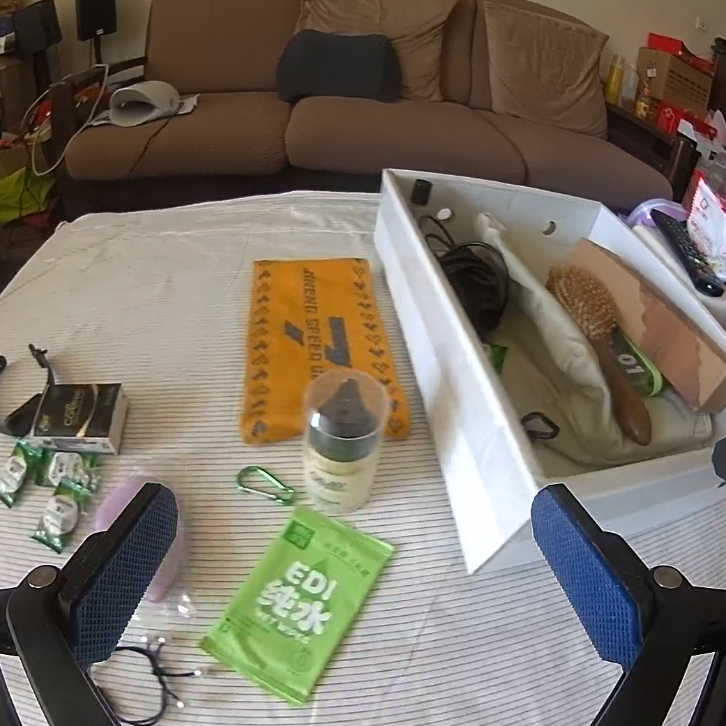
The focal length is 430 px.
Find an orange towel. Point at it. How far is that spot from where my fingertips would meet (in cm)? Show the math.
Where the fingertips would meet: pixel (354, 470), depth ≈ 13.1 cm
Orange towel: pixel (309, 342), depth ≈ 38.1 cm
Forward = object depth - fingertip depth = 38.1 - 13.1 = 25.0 cm
Right of the fingertips ≈ -4.0 cm
Down from the fingertips ≈ -4.9 cm
Straight-line distance = √(forward² + right² + down²) = √(25.0² + (-4.0)² + (-4.9)²) = 25.8 cm
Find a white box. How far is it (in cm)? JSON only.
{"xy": [463, 383], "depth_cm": 25.2}
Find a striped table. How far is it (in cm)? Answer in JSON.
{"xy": [434, 696], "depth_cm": 19.2}
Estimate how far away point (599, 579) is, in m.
0.071
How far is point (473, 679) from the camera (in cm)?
19.9
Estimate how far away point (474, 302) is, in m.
0.360
